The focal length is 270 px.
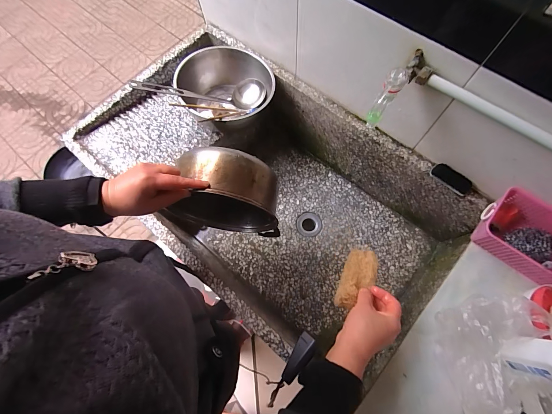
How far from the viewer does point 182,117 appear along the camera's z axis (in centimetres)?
69.4

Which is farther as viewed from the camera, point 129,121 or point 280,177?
point 280,177

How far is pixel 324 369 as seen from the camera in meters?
0.357

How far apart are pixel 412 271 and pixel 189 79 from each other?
2.469ft

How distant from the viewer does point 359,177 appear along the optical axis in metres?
0.751

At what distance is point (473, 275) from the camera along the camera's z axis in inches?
19.15

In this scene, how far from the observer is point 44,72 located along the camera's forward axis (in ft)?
5.858

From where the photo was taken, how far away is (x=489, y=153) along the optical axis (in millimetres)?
485

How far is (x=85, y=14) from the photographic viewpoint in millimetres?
1926

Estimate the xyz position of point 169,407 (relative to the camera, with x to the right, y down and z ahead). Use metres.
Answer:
(-0.067, 0.125, 0.169)

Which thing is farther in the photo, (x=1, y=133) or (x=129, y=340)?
(x=1, y=133)

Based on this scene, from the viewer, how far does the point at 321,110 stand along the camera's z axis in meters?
0.657

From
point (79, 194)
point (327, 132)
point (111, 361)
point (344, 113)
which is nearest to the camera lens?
point (111, 361)

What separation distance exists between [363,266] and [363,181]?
335mm

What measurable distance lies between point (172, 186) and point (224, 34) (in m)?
0.551

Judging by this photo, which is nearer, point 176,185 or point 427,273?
point 176,185

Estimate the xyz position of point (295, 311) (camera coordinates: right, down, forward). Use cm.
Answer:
(4.8, 26.2, 68.0)

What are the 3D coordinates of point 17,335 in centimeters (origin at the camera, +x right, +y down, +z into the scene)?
(-13.2, 6.6, 13.9)

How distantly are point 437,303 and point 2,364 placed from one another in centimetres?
53.9

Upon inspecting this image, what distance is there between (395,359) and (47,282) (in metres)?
0.503

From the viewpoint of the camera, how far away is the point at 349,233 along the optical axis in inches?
29.29

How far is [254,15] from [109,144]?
459 millimetres

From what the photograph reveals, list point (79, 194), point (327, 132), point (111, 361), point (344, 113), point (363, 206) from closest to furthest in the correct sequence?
point (111, 361) → point (79, 194) → point (344, 113) → point (327, 132) → point (363, 206)
